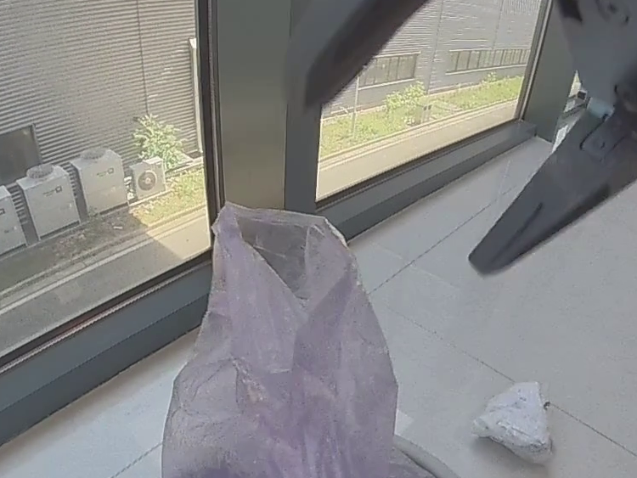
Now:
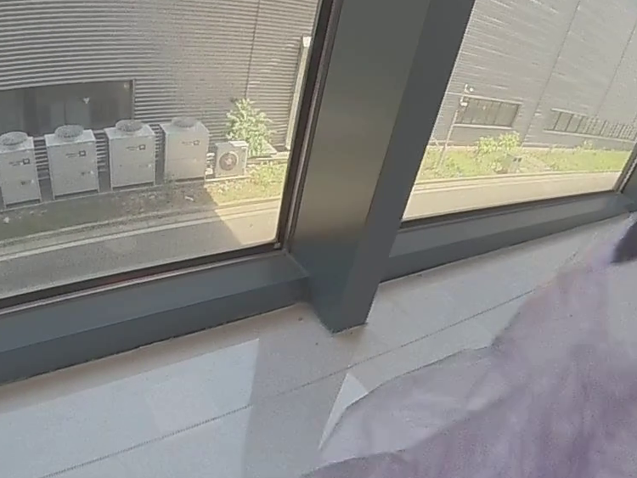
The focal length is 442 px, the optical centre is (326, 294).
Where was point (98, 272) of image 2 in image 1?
[64, 318]
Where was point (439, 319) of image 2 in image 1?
[375, 278]
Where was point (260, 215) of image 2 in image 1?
[192, 225]
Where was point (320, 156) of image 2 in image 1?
[231, 154]
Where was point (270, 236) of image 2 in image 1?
[207, 243]
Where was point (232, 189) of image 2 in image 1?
[157, 207]
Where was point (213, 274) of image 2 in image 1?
[165, 292]
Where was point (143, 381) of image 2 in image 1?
[131, 401]
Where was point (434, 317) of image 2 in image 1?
[370, 278]
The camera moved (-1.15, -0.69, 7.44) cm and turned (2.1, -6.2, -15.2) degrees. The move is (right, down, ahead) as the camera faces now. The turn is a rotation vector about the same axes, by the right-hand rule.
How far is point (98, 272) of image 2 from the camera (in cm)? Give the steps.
In image 1: (64, 318)
Lens distortion: too large to triangulate
Depth by eye ~ 55.9 cm
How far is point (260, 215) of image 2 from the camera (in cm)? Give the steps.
In image 1: (192, 225)
Lens distortion: small
With the camera's turn undone = (192, 225) rotated by (-2.1, 6.2, 15.2) degrees = (263, 217)
Parallax in x = 263 - 260 = 3 px, too small to triangulate
Depth by eye ~ 65.5 cm
